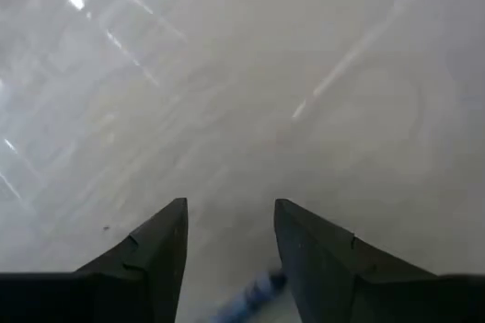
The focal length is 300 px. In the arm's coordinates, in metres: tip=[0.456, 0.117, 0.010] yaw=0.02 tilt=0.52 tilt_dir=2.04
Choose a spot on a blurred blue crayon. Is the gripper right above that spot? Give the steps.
Blurred blue crayon: pixel (253, 291)
Where the gripper would land: (236, 210)
Error right in the image ~ 0.005 m
Error up in the image ~ -0.031 m
Image right, in the arm's axes = (cos(yaw), sin(yaw)) = (cos(0.02), sin(0.02)) = (1.000, 0.020)
Image up, in the arm's axes = (-sin(yaw), cos(yaw)) = (-0.020, 1.000)
Move = error right * image right + error up * image up = 0.005 * (1.000, 0.020) + (-0.031) * (-0.020, 1.000) = (0.006, -0.031) m
New position = tip + move = (0.456, 0.117) + (0.006, -0.031) = (0.462, 0.086) m
Length of the move = sqrt(0.006**2 + (-0.031)**2) = 0.032 m
Lined up (within 0.02 m)? 0.032 >= 0.02, so no
